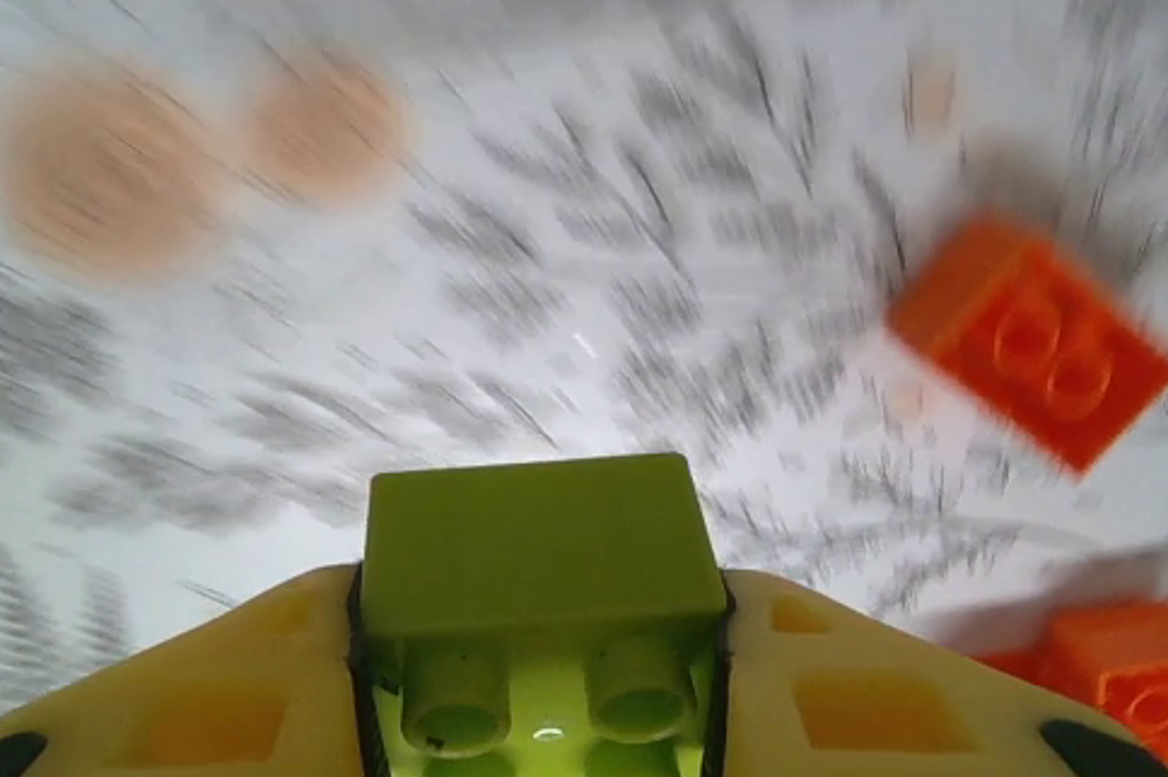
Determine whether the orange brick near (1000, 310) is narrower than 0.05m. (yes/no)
yes

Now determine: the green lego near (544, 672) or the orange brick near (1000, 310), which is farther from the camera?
the orange brick

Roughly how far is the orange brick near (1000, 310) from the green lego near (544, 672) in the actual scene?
approximately 0.13m

